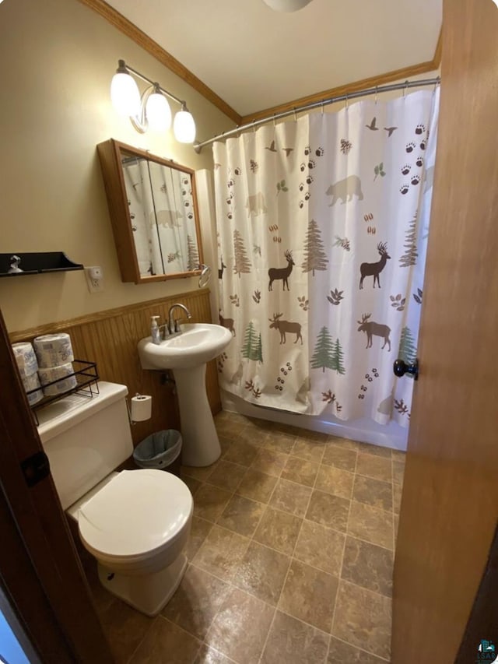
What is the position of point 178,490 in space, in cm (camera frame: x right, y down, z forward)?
(-27, 61, 101)

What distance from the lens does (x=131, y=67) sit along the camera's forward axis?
1332mm

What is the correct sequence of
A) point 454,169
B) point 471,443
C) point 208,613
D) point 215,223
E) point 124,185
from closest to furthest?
point 471,443
point 454,169
point 208,613
point 124,185
point 215,223

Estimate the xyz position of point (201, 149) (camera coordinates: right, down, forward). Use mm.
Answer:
(-329, -1251, 1820)

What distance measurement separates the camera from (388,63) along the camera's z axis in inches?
64.3

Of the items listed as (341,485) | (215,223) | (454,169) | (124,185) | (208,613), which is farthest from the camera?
(215,223)

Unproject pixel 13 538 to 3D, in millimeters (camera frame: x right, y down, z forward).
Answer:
(-441, 386, 496)

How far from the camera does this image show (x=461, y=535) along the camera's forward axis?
374 millimetres

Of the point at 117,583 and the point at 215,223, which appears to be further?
the point at 215,223

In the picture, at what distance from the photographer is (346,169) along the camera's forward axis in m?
1.43

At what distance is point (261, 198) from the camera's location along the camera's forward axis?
5.40 feet

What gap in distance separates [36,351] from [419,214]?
5.96 feet

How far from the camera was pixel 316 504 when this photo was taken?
1410mm

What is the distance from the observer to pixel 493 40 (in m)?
0.32

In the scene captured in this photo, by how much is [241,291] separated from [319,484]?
4.27ft

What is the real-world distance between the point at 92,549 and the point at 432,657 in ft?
2.96

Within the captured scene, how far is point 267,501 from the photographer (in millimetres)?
1436

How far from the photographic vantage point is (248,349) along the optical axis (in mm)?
1956

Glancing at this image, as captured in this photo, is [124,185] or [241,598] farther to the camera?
[124,185]

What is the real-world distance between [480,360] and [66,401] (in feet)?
4.04

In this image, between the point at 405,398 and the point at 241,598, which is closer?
the point at 241,598

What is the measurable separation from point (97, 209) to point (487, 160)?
140cm

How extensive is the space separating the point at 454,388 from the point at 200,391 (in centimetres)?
134
